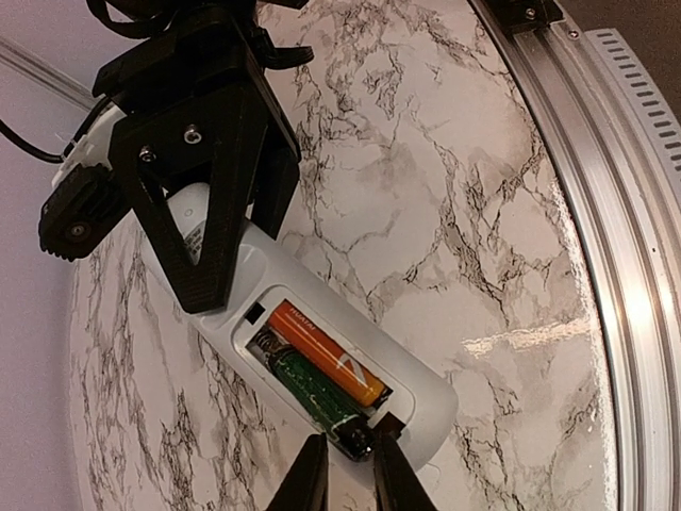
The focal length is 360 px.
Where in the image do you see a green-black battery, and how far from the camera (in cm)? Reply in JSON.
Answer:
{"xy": [309, 392], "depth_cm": 10.4}

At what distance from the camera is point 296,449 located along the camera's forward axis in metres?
0.27

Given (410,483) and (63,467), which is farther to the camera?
(63,467)

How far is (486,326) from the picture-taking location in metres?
0.23

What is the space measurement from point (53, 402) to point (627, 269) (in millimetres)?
775

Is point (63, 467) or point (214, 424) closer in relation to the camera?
point (214, 424)

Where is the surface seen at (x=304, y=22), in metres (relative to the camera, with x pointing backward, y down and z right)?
(-0.405, -0.320, -0.056)

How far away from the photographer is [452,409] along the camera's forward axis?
10.3 centimetres

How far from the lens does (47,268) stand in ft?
1.61

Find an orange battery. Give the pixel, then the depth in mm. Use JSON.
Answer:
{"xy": [325, 353], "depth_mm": 107}

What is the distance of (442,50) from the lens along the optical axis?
0.30 m

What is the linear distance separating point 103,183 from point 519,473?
0.30 m

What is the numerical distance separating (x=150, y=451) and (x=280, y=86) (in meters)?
0.46

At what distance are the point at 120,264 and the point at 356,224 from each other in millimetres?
360

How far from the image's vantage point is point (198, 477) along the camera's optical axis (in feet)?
0.99

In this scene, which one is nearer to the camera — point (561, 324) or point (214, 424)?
point (561, 324)

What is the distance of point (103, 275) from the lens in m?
0.46

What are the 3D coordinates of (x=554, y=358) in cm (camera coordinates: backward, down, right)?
(-20.8, 6.4, 13.9)

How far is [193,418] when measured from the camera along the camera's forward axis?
1.055ft
